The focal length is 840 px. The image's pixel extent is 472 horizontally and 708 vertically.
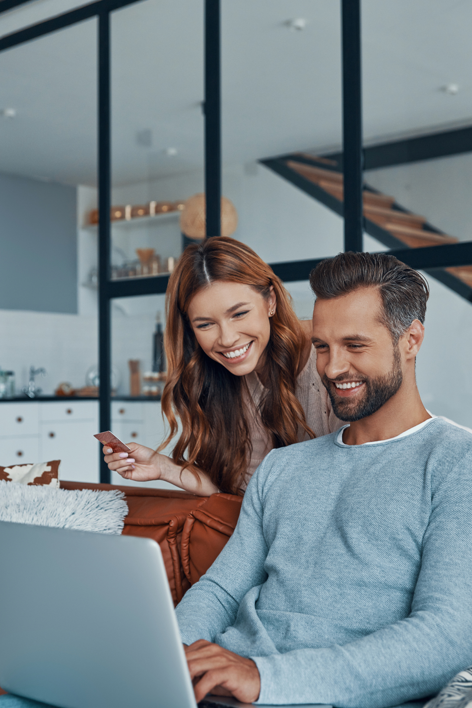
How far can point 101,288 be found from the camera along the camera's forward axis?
3.83 m

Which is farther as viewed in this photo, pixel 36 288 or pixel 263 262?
pixel 36 288

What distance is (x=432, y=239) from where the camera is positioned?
2.94 m

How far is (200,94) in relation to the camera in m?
3.61

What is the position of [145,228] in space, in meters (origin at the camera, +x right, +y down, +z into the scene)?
(-0.41, -0.57, 3.87)

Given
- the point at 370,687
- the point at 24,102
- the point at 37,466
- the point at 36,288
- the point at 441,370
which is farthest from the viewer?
the point at 36,288

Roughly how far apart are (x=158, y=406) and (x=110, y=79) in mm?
1495

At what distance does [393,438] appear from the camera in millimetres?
1423

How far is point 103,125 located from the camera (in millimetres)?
3853

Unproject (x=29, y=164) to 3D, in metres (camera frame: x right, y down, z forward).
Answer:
(-1.50, -1.38, 6.17)

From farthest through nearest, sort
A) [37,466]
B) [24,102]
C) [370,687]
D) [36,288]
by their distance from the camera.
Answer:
[36,288]
[24,102]
[37,466]
[370,687]

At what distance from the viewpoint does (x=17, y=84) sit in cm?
466

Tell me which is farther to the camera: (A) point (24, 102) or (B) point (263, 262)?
(A) point (24, 102)

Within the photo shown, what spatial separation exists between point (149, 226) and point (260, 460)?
2.13 m

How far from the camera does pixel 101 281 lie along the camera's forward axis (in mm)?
3855

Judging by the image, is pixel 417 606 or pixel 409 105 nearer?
pixel 417 606

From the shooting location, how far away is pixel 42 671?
1.17 m

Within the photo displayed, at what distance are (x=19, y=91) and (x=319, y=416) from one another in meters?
3.54

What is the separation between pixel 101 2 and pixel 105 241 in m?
1.08

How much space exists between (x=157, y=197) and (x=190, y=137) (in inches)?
12.0

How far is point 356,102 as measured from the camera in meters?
3.01

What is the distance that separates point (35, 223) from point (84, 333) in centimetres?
94

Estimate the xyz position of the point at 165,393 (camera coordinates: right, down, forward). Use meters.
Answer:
(-0.17, 0.09, 1.99)
